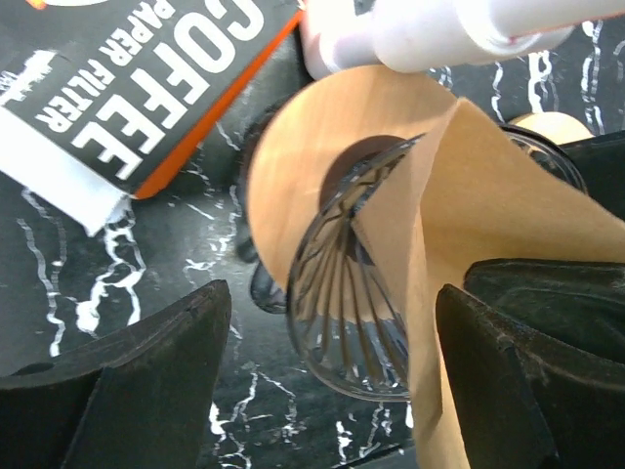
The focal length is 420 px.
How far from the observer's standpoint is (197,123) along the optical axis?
0.719ft

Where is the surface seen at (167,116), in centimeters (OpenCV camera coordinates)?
(-7.1, -5.8, 21.3)

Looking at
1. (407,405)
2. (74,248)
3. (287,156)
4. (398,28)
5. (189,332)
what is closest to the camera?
(189,332)

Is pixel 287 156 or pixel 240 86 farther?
pixel 240 86

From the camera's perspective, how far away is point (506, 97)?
0.319m

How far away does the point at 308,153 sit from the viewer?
0.179 meters

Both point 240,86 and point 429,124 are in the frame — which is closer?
point 429,124

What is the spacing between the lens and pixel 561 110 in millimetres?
336

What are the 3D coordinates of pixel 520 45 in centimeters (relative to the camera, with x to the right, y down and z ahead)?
(6.0, -5.4, 11.7)

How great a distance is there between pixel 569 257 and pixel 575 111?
0.284 meters

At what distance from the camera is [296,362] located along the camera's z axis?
325 mm

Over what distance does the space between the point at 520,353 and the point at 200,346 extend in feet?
0.270

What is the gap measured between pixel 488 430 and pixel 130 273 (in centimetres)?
23.9

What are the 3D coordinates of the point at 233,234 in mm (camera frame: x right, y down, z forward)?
(-52, 0, 287)

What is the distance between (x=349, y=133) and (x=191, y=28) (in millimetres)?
95

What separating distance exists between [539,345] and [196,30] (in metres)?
0.200

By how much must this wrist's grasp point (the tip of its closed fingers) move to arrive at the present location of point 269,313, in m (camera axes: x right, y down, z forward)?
(-0.038, 0.038, 0.158)

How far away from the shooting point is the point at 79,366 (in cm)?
7.6

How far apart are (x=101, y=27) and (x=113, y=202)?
0.271ft

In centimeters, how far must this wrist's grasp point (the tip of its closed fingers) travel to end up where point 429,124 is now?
9.3

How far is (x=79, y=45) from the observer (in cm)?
19.3

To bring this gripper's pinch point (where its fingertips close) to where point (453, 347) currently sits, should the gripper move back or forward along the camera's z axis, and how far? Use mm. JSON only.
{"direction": "back", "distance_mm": 25}

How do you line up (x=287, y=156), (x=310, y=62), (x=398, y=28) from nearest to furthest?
1. (x=398, y=28)
2. (x=287, y=156)
3. (x=310, y=62)

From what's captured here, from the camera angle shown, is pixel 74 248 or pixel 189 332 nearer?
pixel 189 332

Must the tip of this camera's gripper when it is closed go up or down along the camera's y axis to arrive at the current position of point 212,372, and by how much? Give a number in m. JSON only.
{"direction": "down", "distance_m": 0.024}

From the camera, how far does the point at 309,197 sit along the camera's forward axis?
18.4 cm

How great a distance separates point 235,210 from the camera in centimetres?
28.3
